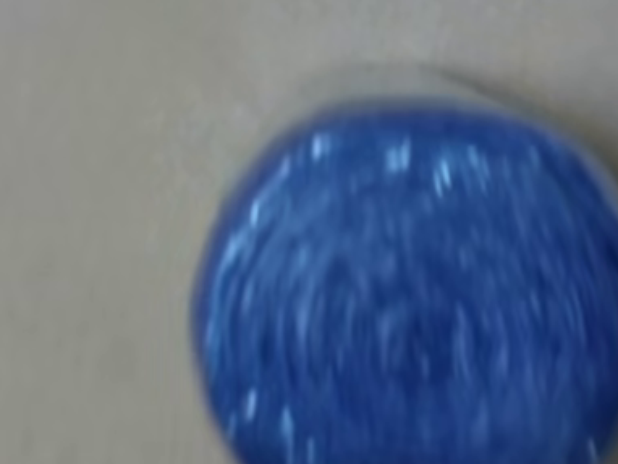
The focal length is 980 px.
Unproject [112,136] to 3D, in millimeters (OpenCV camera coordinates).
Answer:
(-39, -19, 200)

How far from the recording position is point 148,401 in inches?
7.92

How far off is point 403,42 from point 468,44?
0.042ft

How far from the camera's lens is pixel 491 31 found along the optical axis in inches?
7.72

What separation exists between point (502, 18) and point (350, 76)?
32 millimetres

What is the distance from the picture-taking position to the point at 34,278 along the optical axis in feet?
0.660

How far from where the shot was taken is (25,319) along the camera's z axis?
0.201m

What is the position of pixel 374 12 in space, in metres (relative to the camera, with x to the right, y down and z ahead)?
(0.013, -0.044, 0.197)

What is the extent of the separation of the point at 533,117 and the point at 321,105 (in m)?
0.042

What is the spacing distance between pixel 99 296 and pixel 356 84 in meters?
0.067

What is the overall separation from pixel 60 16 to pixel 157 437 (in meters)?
0.086

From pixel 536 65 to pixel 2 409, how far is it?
12.8 centimetres

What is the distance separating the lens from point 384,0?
19.7cm

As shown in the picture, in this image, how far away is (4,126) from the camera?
0.200 m

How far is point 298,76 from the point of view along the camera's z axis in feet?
0.650

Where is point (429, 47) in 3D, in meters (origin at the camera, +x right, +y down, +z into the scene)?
(0.024, -0.037, 0.197)

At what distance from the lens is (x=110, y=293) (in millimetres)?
201

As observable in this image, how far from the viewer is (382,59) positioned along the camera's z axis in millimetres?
197
